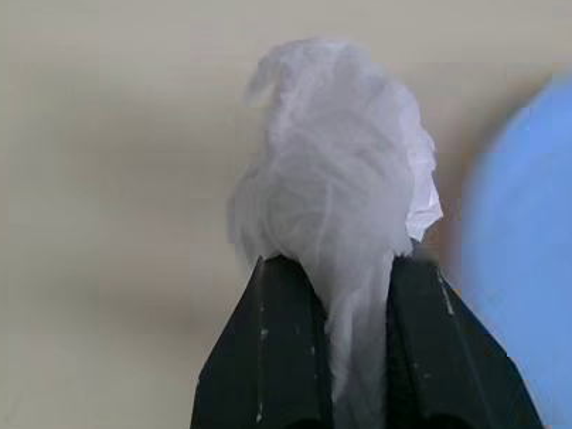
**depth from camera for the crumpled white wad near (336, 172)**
The depth is 8.0 centimetres.

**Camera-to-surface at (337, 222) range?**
Approximately 7.4 centimetres.

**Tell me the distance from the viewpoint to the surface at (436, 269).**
I'd estimate 7.3 centimetres.

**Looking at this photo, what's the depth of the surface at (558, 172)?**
17.9 centimetres from the camera.

